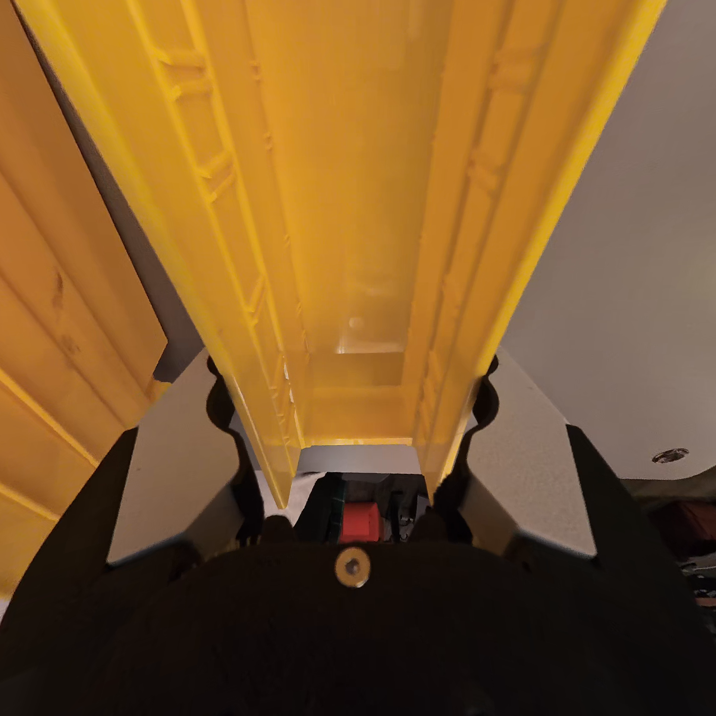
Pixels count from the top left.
How much more distant than the point at (606, 702) is the point at (342, 56)? [centimeters] Leave out the unit. Answer: 7.9
How much more distant than the point at (151, 22) is the point at (247, 112)? [centimeters] Leave out the unit. Answer: 4.1
What is the depth value of the point at (270, 107)? [centimeters] Leave out the unit. Answer: 12.5
In this picture, how far from the camera is the point at (269, 336)? [centimeters] Leave out the unit. Answer: 13.2
How far away does the point at (501, 426) sit from the point where this was shot? [centimeters] Leave out the unit. Answer: 8.2
